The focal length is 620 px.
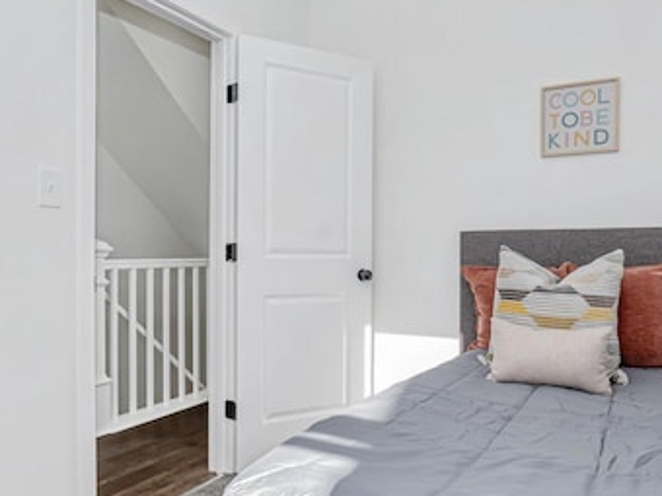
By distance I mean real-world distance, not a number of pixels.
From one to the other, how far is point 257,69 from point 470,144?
3.73 ft

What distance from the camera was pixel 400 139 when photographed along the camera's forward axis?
11.1 ft

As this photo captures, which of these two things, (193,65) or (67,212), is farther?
(193,65)

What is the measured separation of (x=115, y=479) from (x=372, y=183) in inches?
77.3

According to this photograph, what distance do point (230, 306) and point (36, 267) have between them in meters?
1.07

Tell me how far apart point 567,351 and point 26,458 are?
176cm

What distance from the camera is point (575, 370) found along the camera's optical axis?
1.96m

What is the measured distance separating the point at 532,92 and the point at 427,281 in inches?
42.0

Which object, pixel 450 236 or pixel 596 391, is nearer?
pixel 596 391

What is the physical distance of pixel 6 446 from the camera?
184 centimetres

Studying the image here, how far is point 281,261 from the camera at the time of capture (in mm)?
2998

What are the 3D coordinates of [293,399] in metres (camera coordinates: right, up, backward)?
(-0.19, -0.76, -3.05)

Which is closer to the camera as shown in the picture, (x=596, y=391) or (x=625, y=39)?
(x=596, y=391)

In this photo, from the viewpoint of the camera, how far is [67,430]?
2.04 m

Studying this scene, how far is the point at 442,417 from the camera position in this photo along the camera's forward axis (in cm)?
162

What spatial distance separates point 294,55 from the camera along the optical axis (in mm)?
3076

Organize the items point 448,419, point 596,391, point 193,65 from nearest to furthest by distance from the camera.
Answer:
point 448,419 < point 596,391 < point 193,65

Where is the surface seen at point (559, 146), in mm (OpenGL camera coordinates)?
(1083, 477, -2985)

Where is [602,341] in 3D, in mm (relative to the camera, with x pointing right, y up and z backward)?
(865, -301, -1989)

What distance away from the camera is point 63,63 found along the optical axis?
2041 mm

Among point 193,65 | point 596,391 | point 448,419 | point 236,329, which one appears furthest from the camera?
point 193,65

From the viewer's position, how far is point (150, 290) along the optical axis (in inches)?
142

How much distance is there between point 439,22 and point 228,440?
238 cm
